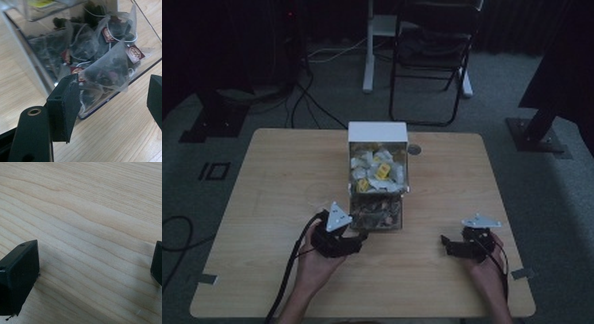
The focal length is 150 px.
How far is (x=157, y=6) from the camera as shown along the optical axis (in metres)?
0.360

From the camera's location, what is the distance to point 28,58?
0.509 feet

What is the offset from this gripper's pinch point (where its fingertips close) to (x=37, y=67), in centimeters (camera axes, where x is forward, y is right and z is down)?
(4.5, -6.9, -2.2)

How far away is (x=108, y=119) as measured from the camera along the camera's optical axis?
195 mm

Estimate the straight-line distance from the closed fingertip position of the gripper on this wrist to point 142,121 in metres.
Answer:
0.107

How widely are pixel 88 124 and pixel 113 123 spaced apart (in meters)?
0.034

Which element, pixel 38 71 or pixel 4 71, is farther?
pixel 4 71

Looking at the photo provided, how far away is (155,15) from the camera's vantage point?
0.336 m

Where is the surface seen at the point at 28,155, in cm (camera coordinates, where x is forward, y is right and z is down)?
(5.1, -1.7, 2.5)

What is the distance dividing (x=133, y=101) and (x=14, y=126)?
16.5 centimetres

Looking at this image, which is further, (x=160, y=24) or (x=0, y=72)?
(x=160, y=24)

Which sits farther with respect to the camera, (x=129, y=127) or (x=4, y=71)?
(x=4, y=71)

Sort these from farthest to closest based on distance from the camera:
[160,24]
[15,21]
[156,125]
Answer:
[160,24] → [156,125] → [15,21]

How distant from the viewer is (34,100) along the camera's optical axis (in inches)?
8.68

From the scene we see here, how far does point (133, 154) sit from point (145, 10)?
0.340 m

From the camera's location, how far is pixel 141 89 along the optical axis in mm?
218

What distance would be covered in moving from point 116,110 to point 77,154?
75 millimetres

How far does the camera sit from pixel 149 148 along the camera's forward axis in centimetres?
16.8

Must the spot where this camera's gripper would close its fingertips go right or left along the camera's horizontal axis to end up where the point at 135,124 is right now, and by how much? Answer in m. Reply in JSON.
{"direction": "right", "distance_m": 0.047}

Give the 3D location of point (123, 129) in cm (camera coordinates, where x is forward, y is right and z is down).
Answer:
(18.5, 5.5, 6.3)

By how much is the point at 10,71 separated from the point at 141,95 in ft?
0.701

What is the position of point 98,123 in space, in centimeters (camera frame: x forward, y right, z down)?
(19.3, 2.4, 5.6)

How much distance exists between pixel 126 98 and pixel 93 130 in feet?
0.221

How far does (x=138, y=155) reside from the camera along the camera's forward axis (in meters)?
0.165

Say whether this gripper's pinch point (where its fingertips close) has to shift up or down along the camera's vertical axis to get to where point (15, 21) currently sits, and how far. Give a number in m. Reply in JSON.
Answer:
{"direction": "up", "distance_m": 0.055}

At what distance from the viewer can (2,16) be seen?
0.126 metres

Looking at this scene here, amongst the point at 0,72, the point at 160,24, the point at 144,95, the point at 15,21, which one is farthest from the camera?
the point at 160,24
